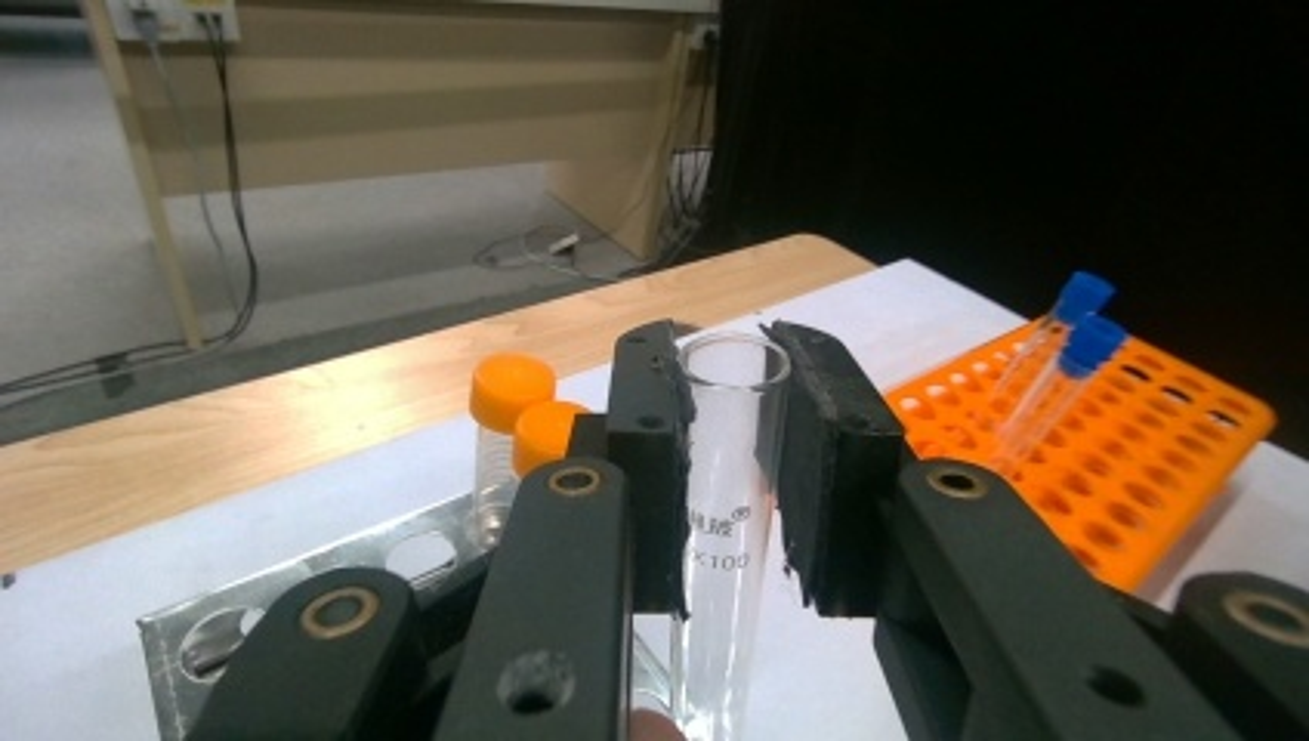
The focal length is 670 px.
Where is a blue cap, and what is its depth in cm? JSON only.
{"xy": [1097, 338], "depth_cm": 23.4}
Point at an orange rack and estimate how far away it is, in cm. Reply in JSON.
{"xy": [1125, 470], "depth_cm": 30.2}
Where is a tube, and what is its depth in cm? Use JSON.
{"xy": [733, 477], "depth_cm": 9.3}
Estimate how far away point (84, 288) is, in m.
1.530
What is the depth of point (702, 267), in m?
0.556
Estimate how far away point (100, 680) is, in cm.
21.5
